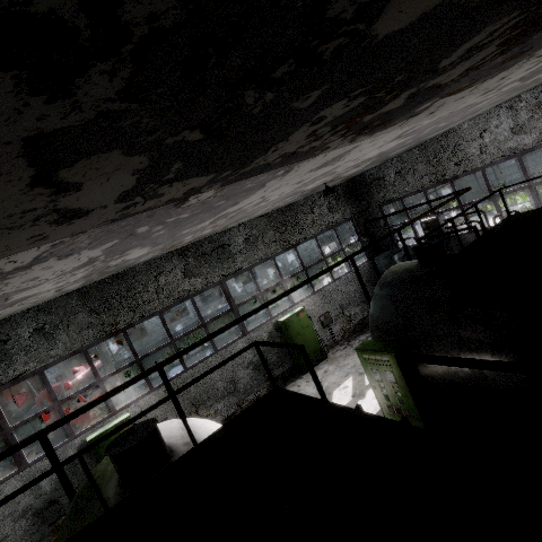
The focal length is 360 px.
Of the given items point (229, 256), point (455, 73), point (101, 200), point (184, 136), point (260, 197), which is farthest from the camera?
point (229, 256)

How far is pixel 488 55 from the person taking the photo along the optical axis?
413 cm

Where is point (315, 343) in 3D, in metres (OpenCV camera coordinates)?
(1.96, 3.16, 15.88)

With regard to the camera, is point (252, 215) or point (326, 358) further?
point (326, 358)

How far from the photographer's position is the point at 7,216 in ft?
8.59

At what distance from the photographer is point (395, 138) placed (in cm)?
865

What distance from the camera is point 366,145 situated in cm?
749

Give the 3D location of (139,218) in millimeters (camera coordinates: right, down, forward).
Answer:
(-1740, -700, 4795)

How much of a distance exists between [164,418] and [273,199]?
850 centimetres

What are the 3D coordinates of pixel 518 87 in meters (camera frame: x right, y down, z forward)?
(6.64, -4.91, 9.38)

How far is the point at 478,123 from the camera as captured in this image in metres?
13.1

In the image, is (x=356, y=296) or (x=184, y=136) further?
(x=356, y=296)

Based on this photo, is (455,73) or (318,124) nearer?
(318,124)

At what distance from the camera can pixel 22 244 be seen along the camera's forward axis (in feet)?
11.7

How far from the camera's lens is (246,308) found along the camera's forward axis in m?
35.7

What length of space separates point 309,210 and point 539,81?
31.4 feet

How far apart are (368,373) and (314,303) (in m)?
7.57

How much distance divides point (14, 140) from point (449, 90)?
228 inches

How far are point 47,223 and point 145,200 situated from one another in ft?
3.27

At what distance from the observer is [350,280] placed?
1795 centimetres

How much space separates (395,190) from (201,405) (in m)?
12.7

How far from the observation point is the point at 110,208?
3.63 meters

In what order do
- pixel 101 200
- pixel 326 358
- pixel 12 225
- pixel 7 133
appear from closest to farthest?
pixel 7 133, pixel 12 225, pixel 101 200, pixel 326 358
